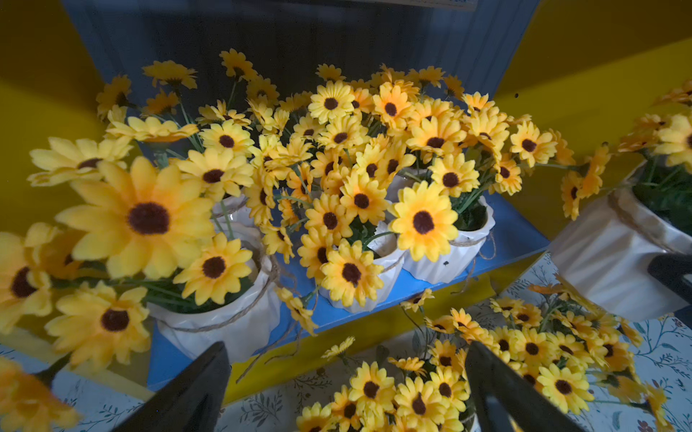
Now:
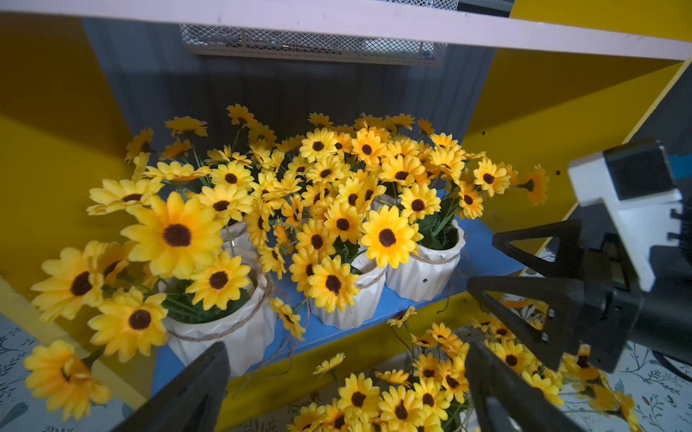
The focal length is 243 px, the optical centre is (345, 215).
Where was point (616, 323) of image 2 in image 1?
moved
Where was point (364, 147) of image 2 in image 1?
[388, 106]
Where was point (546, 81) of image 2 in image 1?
[608, 30]
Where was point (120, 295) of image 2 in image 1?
[85, 292]
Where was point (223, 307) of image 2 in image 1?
[220, 301]
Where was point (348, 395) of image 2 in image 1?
[360, 385]
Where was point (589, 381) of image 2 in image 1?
[615, 372]
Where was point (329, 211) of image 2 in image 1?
[347, 184]
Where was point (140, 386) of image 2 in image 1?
[136, 375]
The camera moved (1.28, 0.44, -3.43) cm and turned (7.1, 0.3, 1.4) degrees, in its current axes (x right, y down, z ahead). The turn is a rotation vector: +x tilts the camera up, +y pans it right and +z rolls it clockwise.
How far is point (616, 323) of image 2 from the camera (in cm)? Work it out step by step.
Match in image 1: it moved, so can't triangulate
Estimated depth: about 15.7 cm
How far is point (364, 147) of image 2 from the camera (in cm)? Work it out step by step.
Match in image 1: (388, 106)
Lens distortion: small
Corrected for the turn = (388, 106) rotated by (-7.1, -0.3, -1.4) degrees = (383, 140)
Parallax in x = 383 - 364 = 19 px
Pixels from centre = 383 - 345 = 38 px
Depth = (focal length * move right - pixels from centre * move ahead) / parallax = (243 * 1.28 - 38 * (-3.43)) / 19 = (311.04 - (-130.34)) / 19 = 441.38 / 19 = 23.2 cm
